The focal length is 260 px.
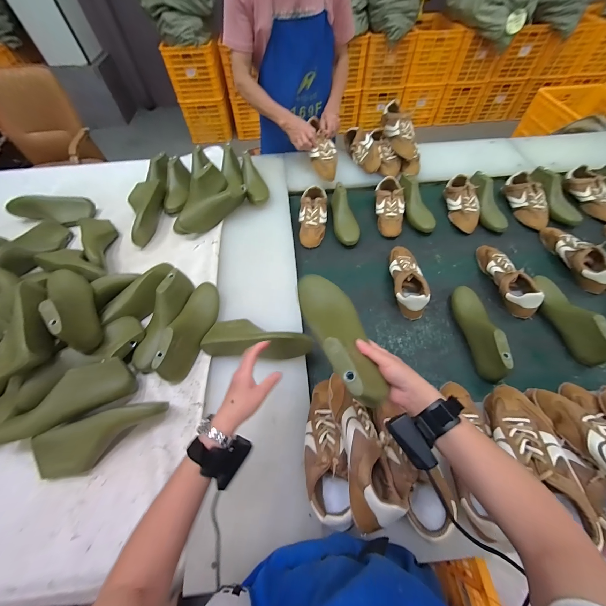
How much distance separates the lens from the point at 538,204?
92.0cm

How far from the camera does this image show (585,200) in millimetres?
969

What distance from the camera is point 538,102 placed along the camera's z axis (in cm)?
157.7

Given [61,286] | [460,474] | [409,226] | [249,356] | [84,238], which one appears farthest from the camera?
[409,226]

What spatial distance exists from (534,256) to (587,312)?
294 millimetres

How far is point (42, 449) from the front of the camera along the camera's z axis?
0.503m

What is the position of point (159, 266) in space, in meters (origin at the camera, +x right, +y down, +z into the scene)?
(-0.390, -0.100, 0.702)

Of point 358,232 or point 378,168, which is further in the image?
point 378,168

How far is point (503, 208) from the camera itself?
3.145 feet

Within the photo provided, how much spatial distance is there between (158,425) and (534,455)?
71.2 cm

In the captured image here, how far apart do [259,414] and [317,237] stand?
1.920 feet

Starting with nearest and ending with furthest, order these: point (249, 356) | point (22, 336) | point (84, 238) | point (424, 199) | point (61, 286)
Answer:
point (249, 356)
point (22, 336)
point (61, 286)
point (84, 238)
point (424, 199)

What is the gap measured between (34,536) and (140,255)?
0.681 meters

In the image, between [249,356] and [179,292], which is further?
[179,292]

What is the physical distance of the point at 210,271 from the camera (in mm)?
786

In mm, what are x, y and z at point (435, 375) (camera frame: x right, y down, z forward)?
(336, 185, 658)

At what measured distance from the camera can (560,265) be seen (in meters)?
0.834

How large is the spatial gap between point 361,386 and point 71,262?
863 mm

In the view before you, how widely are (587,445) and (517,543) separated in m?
0.314

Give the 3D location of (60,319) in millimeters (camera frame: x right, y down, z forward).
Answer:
(-500, 35, 534)

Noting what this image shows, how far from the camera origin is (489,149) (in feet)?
3.916

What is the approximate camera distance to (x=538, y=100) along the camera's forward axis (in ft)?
5.170

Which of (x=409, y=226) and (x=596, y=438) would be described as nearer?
(x=596, y=438)
